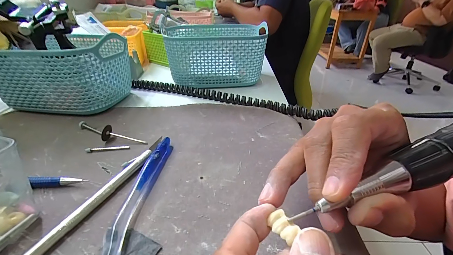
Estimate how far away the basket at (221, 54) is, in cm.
40.1
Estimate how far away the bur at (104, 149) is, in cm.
23.1
